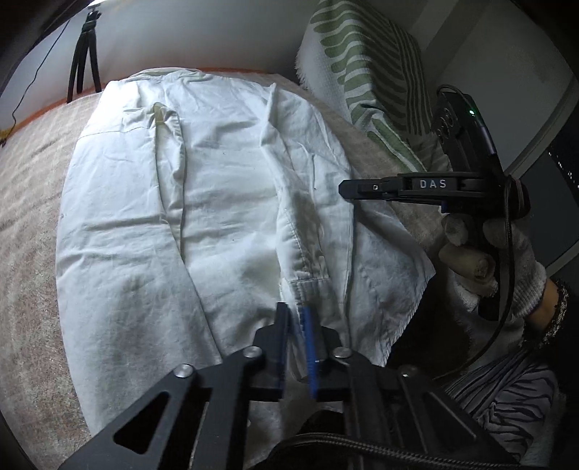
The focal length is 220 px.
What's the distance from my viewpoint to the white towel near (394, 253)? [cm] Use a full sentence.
The distance from the camera to the white towel near (394, 253) is 22.2 centimetres.
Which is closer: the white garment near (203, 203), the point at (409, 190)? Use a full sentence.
Checking the white garment near (203, 203) against the point at (409, 190), the one with less depth is the point at (409, 190).
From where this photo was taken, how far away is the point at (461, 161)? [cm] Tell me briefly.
The depth of the point at (461, 161) is 13.6 centimetres.
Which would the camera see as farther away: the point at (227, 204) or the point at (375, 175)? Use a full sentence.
Checking the point at (227, 204) against the point at (375, 175), the farther from the camera turns out to be the point at (375, 175).
